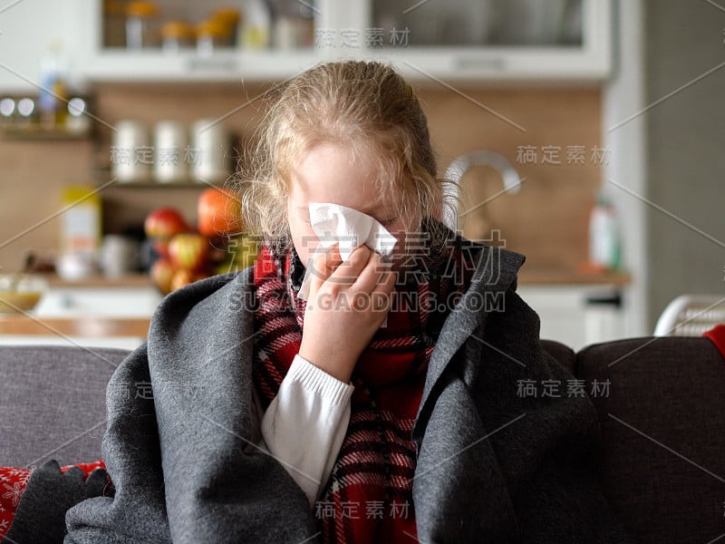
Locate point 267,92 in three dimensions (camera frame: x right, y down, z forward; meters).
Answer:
(-0.14, -0.26, 1.12)

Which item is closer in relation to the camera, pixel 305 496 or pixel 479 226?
pixel 305 496

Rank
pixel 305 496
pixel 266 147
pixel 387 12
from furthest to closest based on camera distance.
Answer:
pixel 387 12 → pixel 266 147 → pixel 305 496

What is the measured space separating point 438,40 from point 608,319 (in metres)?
1.24

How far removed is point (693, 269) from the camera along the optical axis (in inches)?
121

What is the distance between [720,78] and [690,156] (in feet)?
1.11

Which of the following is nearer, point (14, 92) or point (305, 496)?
point (305, 496)

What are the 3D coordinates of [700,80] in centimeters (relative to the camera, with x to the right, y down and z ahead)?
(134, -76, 306)

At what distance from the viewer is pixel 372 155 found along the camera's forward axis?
2.77 ft

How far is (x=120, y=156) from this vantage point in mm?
3105

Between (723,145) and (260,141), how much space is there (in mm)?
2612

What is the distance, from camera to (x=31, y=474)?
87 centimetres

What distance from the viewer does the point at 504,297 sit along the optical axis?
0.92 m

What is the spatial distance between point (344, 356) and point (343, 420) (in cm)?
7

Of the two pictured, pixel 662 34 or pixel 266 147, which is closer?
pixel 266 147

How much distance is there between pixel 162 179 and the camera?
315cm

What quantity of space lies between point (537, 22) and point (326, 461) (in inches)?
101

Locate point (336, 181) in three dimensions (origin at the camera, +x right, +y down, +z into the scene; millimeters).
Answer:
(-27, -96, 818)

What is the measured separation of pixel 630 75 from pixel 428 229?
2.32 meters

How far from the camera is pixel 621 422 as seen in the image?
40.0 inches

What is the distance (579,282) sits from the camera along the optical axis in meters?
2.87

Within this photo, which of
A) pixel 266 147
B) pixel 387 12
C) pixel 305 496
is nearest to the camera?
pixel 305 496

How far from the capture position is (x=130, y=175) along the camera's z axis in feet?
10.3
